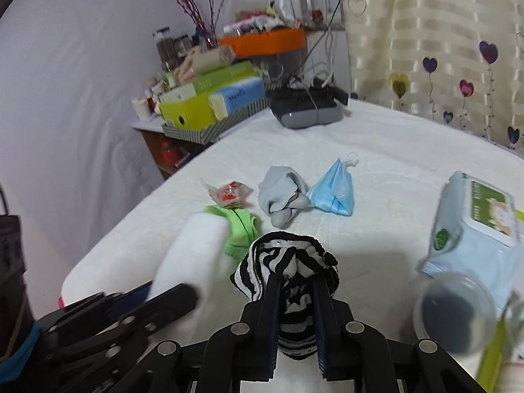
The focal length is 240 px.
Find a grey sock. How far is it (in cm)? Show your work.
Location: (279, 194)
Endpoints: (260, 208), (303, 179)
Span in pixels = √((303 − 260)² + (208 − 179)²) = 52 px
Physical span ≈ 6.0 cm
Distance from the camera = focal length × physical span / span in pixels = 240 × 6.0 / 52 = 27.7 cm
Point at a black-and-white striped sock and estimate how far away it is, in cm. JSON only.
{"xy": [291, 263], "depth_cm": 11.7}
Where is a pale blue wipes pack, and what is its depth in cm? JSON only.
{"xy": [473, 229], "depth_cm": 16.4}
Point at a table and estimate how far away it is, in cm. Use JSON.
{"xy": [392, 147], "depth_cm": 37.8}
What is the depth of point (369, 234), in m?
0.263
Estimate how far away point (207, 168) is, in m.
0.406
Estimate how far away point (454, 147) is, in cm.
36.4
